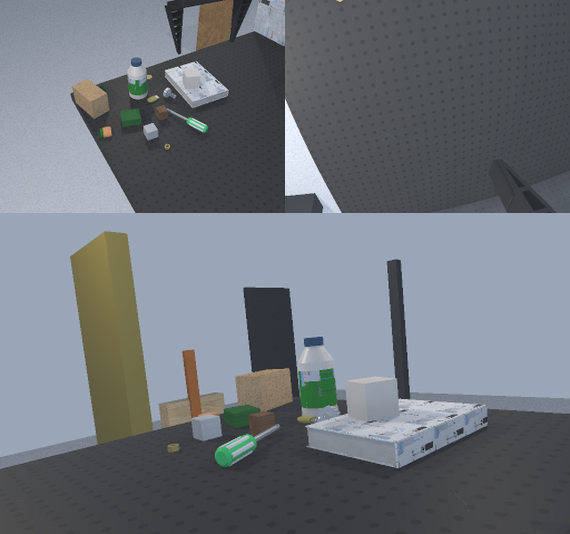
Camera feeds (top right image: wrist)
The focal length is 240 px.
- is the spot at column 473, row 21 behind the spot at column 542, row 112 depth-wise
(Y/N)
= N.
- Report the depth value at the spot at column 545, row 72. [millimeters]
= 454
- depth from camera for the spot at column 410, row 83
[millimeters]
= 405
